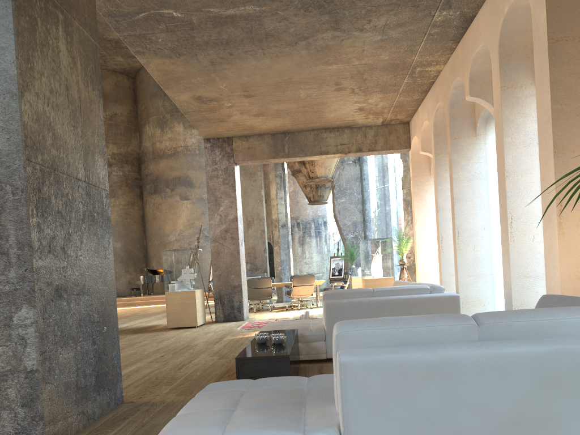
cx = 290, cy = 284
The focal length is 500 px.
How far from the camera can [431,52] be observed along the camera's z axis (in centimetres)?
689

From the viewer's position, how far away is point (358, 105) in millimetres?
8876

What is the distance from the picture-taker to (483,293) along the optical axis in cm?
737

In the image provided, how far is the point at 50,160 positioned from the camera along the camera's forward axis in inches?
118

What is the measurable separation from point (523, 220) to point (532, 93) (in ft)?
4.43

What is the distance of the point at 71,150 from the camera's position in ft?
10.7

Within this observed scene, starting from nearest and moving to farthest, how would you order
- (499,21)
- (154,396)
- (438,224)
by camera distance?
(154,396) → (499,21) → (438,224)

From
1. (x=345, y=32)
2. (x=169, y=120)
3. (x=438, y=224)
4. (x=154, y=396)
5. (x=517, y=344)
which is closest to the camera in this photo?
(x=517, y=344)

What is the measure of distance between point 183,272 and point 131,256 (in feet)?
8.78

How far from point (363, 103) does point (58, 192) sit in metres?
6.90

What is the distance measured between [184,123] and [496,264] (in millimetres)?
18679

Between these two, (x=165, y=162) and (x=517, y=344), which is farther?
(x=165, y=162)

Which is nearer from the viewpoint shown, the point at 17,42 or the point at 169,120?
the point at 17,42

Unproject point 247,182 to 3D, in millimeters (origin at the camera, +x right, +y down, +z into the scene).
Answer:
(-1490, -3578, 17338)

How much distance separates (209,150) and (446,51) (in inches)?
206

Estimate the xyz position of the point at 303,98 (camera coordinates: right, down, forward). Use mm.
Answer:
(223, -3130, 8352)

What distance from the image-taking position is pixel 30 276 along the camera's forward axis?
108 inches

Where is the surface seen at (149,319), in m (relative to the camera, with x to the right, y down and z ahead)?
(-3.53, 0.88, 12.54)

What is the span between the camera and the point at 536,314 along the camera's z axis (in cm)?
181

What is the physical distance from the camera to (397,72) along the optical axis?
750 centimetres

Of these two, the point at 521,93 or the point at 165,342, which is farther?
the point at 165,342

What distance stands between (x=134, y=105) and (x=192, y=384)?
24670mm

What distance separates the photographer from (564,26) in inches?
167
